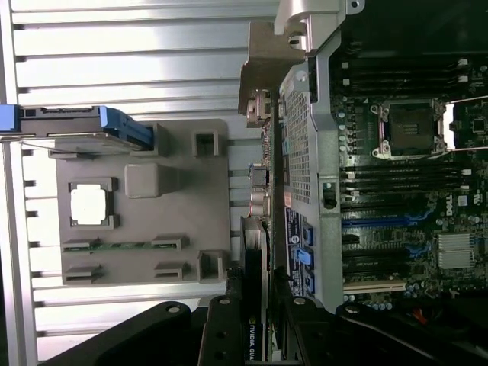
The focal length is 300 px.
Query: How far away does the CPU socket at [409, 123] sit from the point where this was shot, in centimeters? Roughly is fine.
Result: 38
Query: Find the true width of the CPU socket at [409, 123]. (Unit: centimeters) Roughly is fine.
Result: 8
